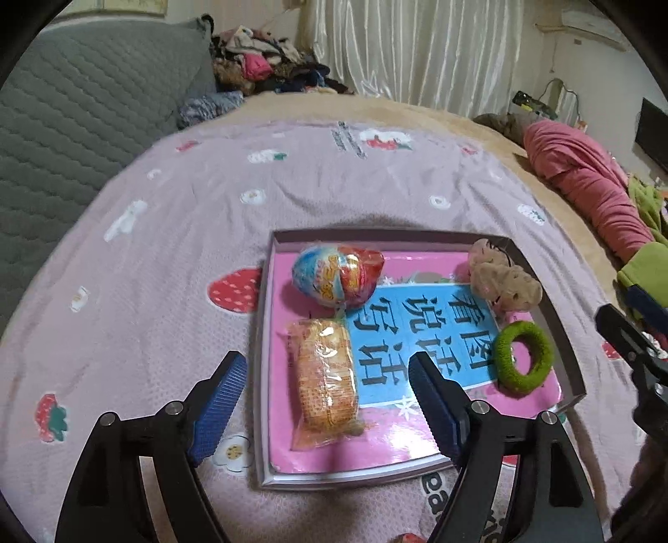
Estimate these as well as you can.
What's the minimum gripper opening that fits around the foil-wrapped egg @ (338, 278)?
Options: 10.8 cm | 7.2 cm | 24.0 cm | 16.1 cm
7.2 cm
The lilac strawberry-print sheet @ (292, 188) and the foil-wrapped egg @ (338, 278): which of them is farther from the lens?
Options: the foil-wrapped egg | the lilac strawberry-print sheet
the lilac strawberry-print sheet
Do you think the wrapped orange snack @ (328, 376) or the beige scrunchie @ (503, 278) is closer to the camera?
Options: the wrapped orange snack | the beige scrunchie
the wrapped orange snack
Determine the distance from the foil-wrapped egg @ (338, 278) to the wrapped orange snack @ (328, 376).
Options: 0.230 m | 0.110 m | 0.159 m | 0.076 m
0.076 m
